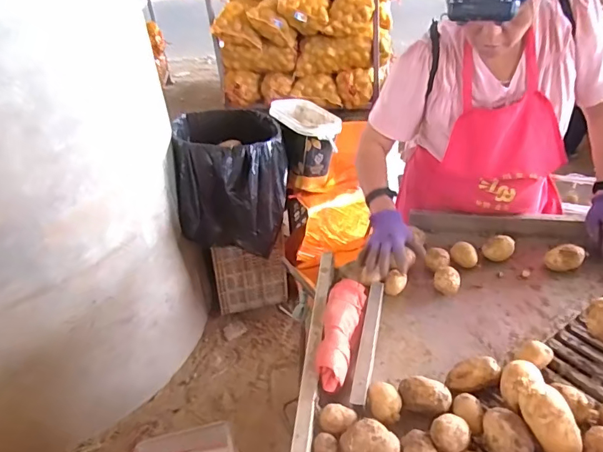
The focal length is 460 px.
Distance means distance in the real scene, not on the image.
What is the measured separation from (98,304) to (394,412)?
1071 mm

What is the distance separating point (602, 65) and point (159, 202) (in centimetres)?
128.4

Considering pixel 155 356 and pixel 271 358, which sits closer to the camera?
pixel 155 356

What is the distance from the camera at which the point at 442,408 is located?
708 millimetres

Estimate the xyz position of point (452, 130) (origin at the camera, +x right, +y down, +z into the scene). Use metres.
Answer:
(0.340, -0.216, 1.025)

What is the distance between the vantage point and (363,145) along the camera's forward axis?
1169mm

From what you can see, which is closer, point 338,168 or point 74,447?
point 74,447

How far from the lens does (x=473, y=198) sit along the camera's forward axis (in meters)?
1.123

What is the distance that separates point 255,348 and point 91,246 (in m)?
0.867

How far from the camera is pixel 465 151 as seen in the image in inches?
41.04

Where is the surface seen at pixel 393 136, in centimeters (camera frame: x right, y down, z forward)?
(22.6, -21.9, 111.7)

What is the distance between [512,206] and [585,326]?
0.356 metres

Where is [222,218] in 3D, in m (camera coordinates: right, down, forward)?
(-0.291, -0.027, 1.733)

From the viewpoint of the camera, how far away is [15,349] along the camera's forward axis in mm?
1391

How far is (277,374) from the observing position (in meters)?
1.847

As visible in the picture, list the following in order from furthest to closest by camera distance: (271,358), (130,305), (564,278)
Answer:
(271,358) → (130,305) → (564,278)

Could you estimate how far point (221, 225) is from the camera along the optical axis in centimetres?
175.5

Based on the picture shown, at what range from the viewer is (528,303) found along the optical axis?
930 millimetres

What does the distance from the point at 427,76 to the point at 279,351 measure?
1332 millimetres

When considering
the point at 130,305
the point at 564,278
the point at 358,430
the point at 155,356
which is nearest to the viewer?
the point at 358,430

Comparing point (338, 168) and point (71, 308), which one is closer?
point (71, 308)

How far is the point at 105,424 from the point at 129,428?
82 mm

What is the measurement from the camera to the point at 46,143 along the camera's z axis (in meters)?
1.159
